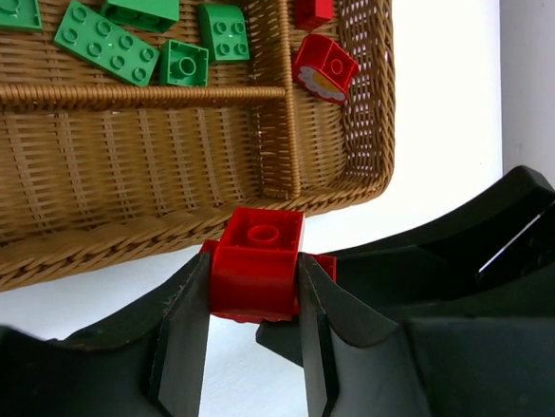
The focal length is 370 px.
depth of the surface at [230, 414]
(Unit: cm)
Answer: approx. 36.5cm
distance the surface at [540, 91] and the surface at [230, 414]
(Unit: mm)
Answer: approx. 671mm
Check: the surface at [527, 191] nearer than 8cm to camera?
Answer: no
